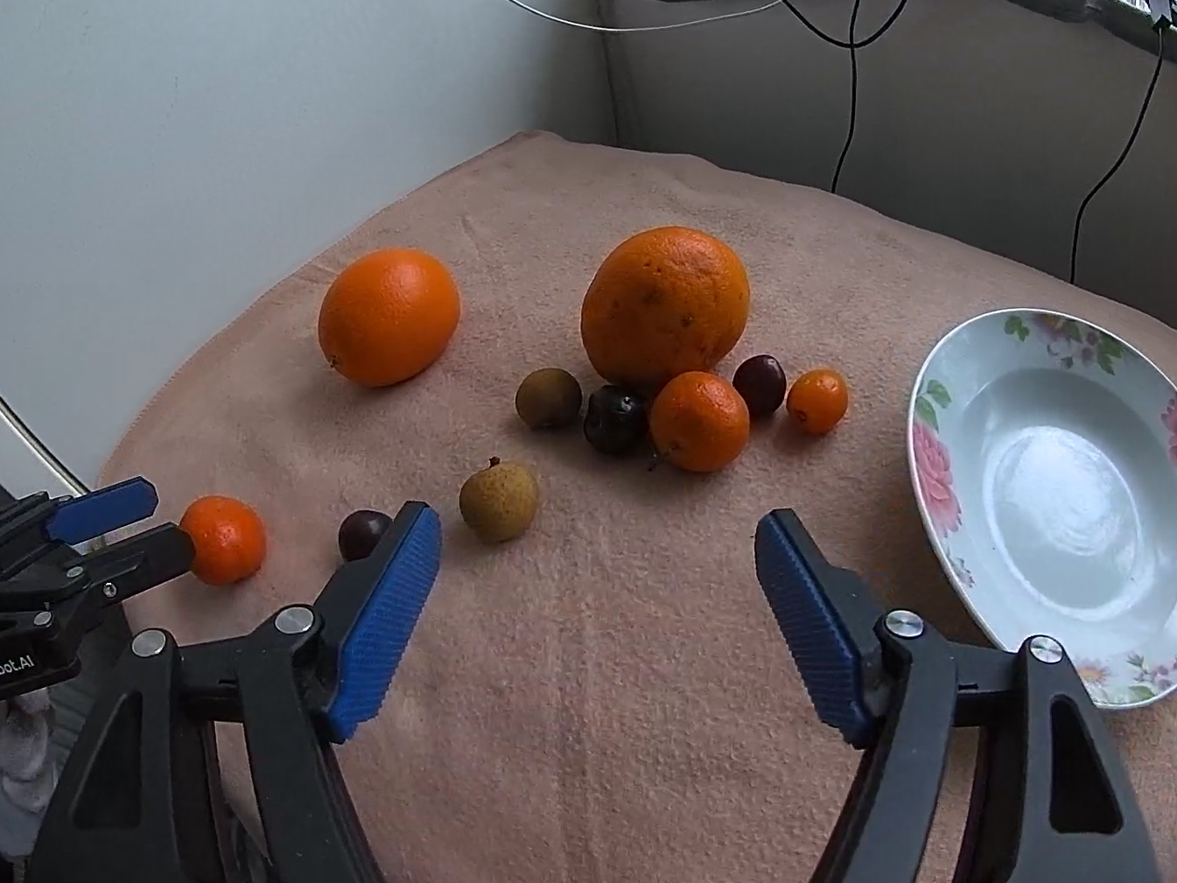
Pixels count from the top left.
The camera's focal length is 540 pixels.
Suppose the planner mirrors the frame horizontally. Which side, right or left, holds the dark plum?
Right.
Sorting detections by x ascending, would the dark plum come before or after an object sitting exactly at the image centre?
Before.
